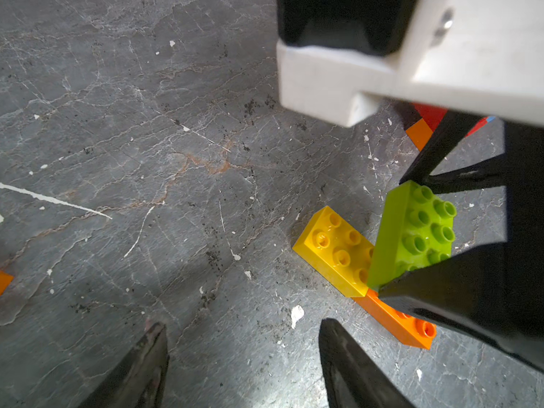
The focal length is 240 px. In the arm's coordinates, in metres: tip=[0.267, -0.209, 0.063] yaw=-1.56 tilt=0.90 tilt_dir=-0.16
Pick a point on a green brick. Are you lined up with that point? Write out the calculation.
Green brick: at (417, 234)
Spot straight below the gripper: (227, 331)
Gap right in the image: about 0.096 m
Gap up in the image: about 0.046 m
Image right, in the arm's axes = (cos(yaw), sin(yaw)) = (cos(-1.56), sin(-1.56)) = (0.011, -1.000)
Image up, in the arm's axes = (-sin(yaw), cos(yaw)) = (1.000, 0.011)
Move = gap right * image right + gap up * image up = 0.096 * (0.011, -1.000) + 0.046 * (1.000, 0.011) = (0.047, -0.095) m
Target = tip + move = (0.267, -0.209) + (0.047, -0.095) = (0.314, -0.304) m
Length of the move = sqrt(0.047^2 + (-0.095)^2) = 0.106 m
Lined up (within 0.02 m)? 0.106 >= 0.02, so no
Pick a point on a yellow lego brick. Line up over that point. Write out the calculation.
Yellow lego brick: at (332, 246)
Spot straight below the gripper: (227, 331)
Gap right in the image: about 0.063 m
Gap up in the image: about 0.045 m
Image right, in the arm's axes = (cos(yaw), sin(yaw)) = (cos(-1.56), sin(-1.56)) = (0.011, -1.000)
Image up, in the arm's axes = (-sin(yaw), cos(yaw)) = (1.000, 0.011)
Move = gap right * image right + gap up * image up = 0.063 * (0.011, -1.000) + 0.045 * (1.000, 0.011) = (0.046, -0.063) m
Target = tip + move = (0.267, -0.209) + (0.046, -0.063) = (0.313, -0.272) m
Length of the move = sqrt(0.046^2 + (-0.063)^2) = 0.078 m
Lined up before moving (within 0.02 m)? 0.078 >= 0.02, so no
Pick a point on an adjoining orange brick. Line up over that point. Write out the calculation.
Adjoining orange brick: at (414, 331)
Spot straight below the gripper: (227, 331)
Gap right in the image: about 0.114 m
Gap up in the image: about 0.000 m
Image right, in the arm's axes = (cos(yaw), sin(yaw)) = (cos(-1.56), sin(-1.56)) = (0.011, -1.000)
Image up, in the arm's axes = (-sin(yaw), cos(yaw)) = (1.000, 0.011)
Move = gap right * image right + gap up * image up = 0.114 * (0.011, -1.000) + 0.000 * (1.000, 0.011) = (0.001, -0.114) m
Target = tip + move = (0.267, -0.209) + (0.001, -0.114) = (0.268, -0.323) m
Length of the move = sqrt(0.001^2 + (-0.114)^2) = 0.114 m
Lined up before moving (within 0.02 m)? 0.114 >= 0.02, so no
